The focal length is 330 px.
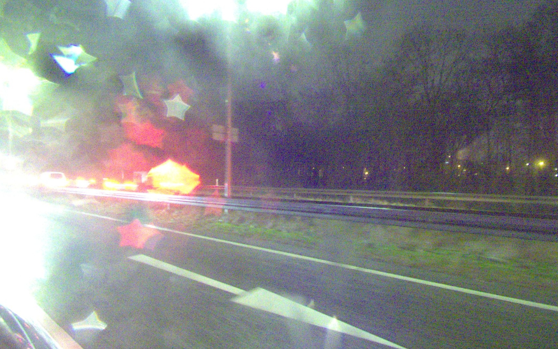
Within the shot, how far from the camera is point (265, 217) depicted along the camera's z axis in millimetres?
8752

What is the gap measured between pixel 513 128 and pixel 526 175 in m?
21.5

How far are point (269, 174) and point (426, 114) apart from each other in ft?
49.8

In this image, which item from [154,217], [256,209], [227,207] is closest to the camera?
[256,209]

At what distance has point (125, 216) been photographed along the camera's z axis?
11045 mm

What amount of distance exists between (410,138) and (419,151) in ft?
5.44

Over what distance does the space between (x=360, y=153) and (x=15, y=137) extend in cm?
2987

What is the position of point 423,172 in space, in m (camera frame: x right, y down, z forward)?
(9.73, -0.16, 21.98)

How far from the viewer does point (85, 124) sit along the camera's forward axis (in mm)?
60139

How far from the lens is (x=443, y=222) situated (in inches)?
216

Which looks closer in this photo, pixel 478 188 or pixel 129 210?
pixel 129 210

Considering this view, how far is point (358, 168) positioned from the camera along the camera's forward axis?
22.7 meters

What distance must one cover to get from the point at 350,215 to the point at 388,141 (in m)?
17.6

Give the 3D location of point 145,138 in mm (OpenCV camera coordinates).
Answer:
(-15817, -4156, 38953)

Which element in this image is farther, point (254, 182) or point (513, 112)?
point (513, 112)

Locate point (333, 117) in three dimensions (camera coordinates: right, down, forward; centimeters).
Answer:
(591, -592, 3486)

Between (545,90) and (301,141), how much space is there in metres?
41.3

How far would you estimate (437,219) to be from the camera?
5.52 m

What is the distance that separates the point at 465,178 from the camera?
1744 cm

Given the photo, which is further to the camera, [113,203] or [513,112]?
[513,112]

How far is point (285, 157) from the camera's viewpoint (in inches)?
2581

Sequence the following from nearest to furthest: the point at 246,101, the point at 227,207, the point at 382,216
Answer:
the point at 382,216, the point at 227,207, the point at 246,101

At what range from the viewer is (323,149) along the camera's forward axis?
33.4 metres
